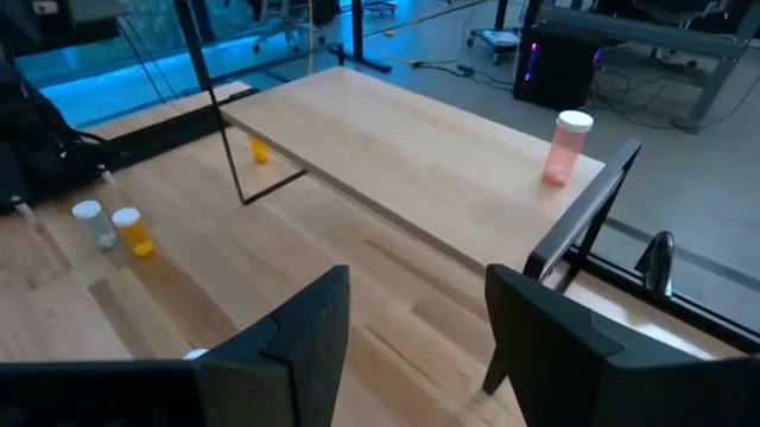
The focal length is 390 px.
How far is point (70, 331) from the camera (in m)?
0.393
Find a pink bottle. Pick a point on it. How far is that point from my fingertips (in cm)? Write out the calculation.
Where the fingertips would meet: pixel (425, 278), depth ~ 10.9 cm
Pink bottle: pixel (574, 120), depth ~ 31.2 cm
Ahead = object depth - fingertip depth = 31.2 - 10.9 = 20.3 cm
Right of the fingertips ~ 14.1 cm
Down from the fingertips ~ -9.4 cm
Straight-line distance = sqrt(ahead**2 + right**2 + down**2) = sqrt(20.3**2 + 14.1**2 + (-9.4)**2) = 26.4 cm
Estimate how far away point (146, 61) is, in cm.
329.7
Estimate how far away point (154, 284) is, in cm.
44.2
